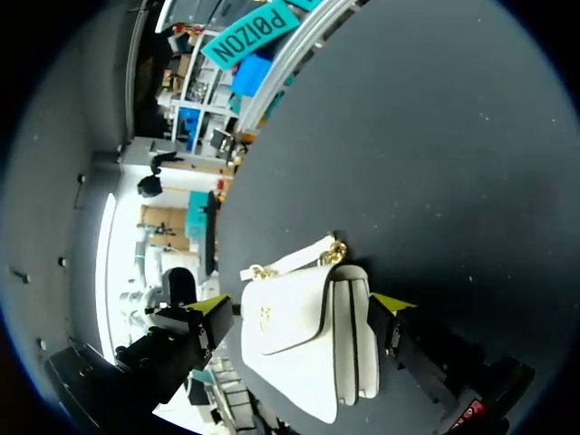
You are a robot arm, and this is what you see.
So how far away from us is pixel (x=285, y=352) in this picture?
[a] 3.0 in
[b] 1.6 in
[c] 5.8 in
c
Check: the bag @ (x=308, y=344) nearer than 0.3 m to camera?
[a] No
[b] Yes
b
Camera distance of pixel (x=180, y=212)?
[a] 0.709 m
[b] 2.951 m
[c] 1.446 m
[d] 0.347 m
b
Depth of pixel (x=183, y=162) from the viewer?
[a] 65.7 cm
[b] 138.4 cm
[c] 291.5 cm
c
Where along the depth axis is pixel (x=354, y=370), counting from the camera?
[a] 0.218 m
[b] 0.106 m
b
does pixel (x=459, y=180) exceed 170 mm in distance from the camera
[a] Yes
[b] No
b
